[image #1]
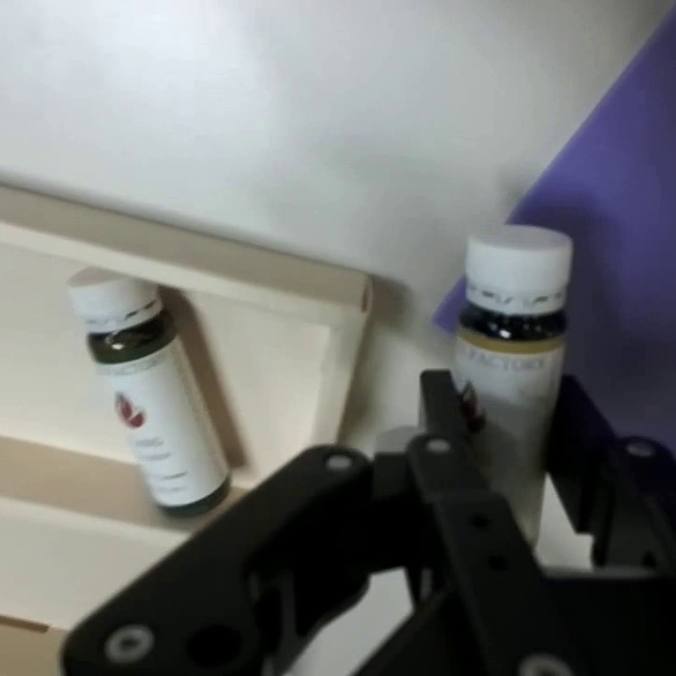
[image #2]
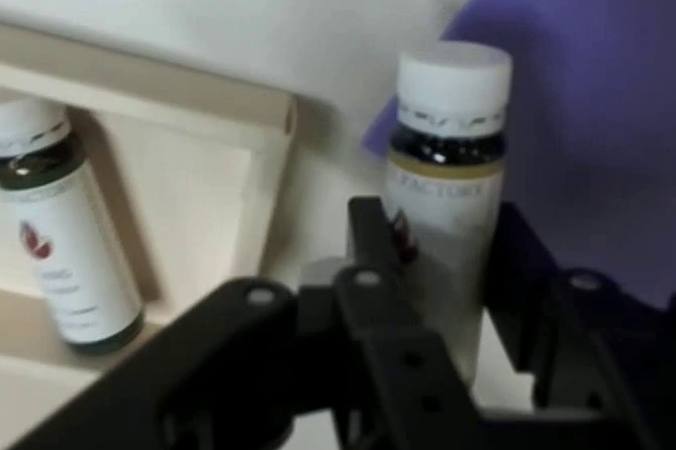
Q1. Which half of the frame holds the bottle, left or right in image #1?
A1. Left.

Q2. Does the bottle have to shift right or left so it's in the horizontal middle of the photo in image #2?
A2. Right.

